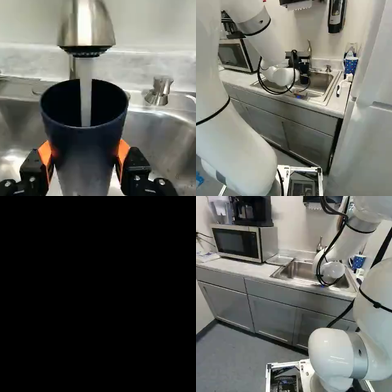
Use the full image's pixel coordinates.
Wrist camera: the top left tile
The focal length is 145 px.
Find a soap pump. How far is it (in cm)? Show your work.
Location: (160, 91)
Edges: (154, 105), (161, 75)
Apparent size = √((161 − 154)² + (105 − 75)²) = 31 px
Actual size ≈ 6.9 cm
Depth = focal length × actual size ÷ apparent size = 145 × 6.9 ÷ 31 = 32.3 cm
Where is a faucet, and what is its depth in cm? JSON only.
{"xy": [87, 19], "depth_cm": 11.6}
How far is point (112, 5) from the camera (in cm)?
34.7
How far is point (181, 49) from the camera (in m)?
0.377
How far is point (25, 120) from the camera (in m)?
0.401
